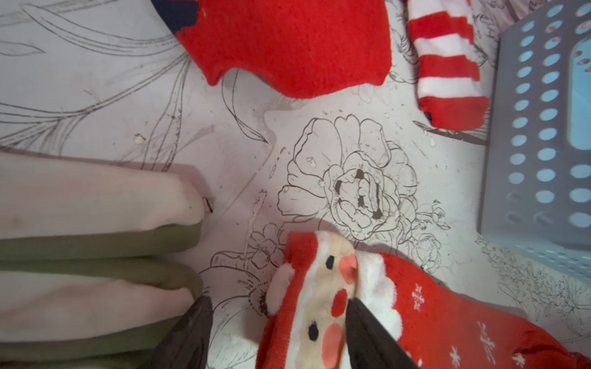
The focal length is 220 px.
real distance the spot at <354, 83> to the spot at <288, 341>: 15 cm
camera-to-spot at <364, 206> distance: 15 cm
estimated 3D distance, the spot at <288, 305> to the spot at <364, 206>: 8 cm
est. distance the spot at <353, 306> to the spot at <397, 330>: 6 cm
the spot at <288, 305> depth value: 11 cm
